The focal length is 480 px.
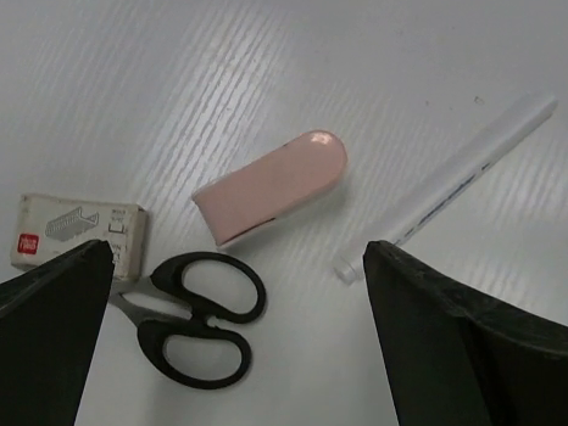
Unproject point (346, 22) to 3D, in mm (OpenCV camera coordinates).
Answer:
(29, -89, 222)

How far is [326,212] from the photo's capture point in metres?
0.216

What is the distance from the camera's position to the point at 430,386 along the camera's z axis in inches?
3.95

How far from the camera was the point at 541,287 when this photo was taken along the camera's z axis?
0.217 meters

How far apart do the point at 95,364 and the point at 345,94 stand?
16.7cm

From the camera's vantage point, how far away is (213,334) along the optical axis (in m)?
0.208

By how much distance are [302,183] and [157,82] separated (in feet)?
0.297

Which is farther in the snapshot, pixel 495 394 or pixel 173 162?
pixel 173 162

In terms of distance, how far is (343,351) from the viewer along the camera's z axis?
0.698 ft

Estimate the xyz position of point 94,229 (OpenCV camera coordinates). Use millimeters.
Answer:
(-81, 7, 199)

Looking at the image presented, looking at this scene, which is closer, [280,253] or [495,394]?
[495,394]

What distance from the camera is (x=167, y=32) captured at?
0.220m

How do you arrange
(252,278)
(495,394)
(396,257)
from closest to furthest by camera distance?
(495,394)
(396,257)
(252,278)

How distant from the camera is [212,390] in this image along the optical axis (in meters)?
0.209

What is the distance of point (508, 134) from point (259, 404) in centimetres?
16.3

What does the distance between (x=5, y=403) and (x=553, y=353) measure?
9.2 centimetres

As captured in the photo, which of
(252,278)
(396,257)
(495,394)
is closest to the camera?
(495,394)

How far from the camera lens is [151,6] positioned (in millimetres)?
220

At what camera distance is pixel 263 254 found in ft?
0.703

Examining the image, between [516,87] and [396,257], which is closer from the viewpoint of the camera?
[396,257]

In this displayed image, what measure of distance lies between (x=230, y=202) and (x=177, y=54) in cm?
8.3

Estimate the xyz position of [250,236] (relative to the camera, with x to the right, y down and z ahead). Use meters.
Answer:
(-0.015, 0.011, 0.214)
